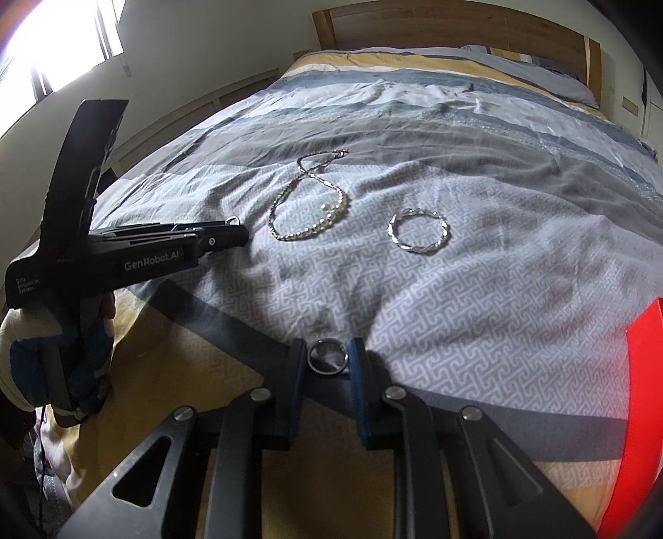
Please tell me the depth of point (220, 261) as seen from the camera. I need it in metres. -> Approximately 0.172 m.
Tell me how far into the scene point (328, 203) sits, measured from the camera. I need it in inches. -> The camera is 7.4 in from point (328, 203).
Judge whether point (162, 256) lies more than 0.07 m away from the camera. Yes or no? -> yes
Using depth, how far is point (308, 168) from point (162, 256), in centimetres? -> It comes to 17.5 cm.
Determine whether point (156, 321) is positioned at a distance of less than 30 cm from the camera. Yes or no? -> yes
